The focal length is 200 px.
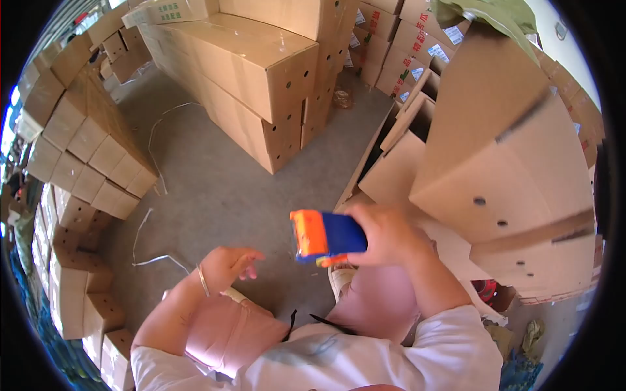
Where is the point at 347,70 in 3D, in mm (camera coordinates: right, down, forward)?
(263, -725, 1050)

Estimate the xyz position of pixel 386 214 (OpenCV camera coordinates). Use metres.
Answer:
(0.119, 0.038, 0.275)

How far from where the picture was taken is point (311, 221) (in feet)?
0.805

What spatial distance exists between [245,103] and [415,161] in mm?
453

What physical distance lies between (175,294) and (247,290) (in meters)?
0.486

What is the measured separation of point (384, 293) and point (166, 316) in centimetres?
38.2

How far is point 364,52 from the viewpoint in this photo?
35.70 inches

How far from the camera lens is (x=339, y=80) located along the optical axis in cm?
104.2

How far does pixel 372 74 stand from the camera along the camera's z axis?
1008mm

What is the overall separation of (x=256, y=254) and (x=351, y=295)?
222mm

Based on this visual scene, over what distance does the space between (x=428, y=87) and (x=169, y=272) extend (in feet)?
3.927

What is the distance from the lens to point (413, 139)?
337 mm

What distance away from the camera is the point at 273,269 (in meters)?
0.705

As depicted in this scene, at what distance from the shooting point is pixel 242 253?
31.3cm

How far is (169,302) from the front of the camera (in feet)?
0.752

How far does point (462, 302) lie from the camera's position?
0.221 m

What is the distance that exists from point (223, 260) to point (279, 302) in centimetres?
47.8

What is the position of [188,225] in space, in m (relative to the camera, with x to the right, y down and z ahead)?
(-0.481, 0.150, 0.724)
